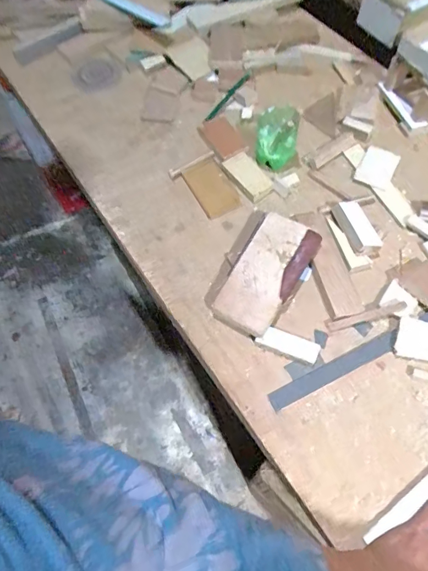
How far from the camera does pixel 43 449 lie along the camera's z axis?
23.2cm

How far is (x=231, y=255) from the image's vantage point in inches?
21.29

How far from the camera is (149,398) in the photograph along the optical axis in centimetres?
127.9

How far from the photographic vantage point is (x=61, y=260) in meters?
1.498

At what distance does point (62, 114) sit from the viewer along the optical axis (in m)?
0.722

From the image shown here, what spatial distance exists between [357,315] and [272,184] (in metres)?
0.221

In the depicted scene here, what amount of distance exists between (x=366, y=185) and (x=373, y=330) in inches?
8.43

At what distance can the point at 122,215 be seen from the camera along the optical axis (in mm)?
586

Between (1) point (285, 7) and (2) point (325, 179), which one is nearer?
(2) point (325, 179)

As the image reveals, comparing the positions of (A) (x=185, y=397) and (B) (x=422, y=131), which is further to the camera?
(A) (x=185, y=397)

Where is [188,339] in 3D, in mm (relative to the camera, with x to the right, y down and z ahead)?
(-30, 66, 508)

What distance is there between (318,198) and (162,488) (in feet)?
1.422

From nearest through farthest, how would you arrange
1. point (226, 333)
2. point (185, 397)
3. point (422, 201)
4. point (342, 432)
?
point (342, 432)
point (226, 333)
point (422, 201)
point (185, 397)

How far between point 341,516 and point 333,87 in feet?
1.960

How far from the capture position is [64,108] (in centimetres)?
71.2

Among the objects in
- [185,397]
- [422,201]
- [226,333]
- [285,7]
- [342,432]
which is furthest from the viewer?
[185,397]

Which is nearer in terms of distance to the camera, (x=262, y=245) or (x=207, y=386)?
(x=262, y=245)

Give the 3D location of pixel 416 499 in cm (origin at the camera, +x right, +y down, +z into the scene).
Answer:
(20.0, 21.1, 41.1)

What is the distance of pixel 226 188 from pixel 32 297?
1.053 m

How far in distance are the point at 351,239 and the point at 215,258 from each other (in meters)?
0.174

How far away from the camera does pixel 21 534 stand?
0.181 meters

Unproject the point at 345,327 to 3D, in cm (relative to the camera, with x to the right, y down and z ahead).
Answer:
(15.7, 5.0, 49.9)

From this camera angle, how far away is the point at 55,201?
4.826 ft
